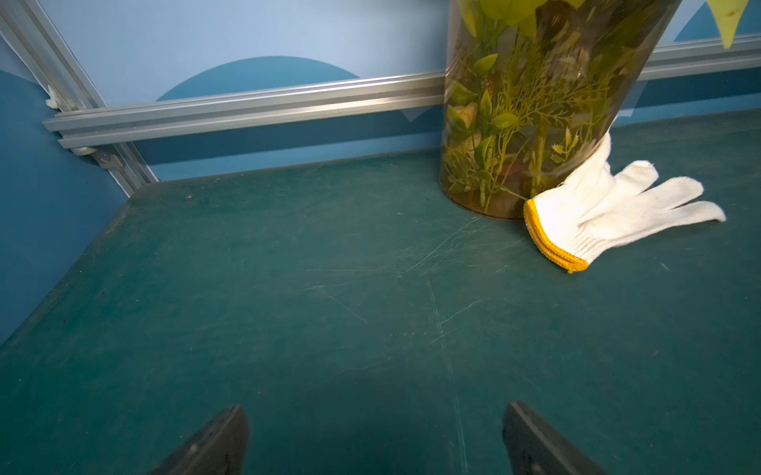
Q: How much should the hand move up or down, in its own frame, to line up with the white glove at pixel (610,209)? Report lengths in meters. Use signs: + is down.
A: -0.014
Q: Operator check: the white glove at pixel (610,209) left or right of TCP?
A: right
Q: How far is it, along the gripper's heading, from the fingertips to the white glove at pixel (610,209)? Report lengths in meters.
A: 0.170
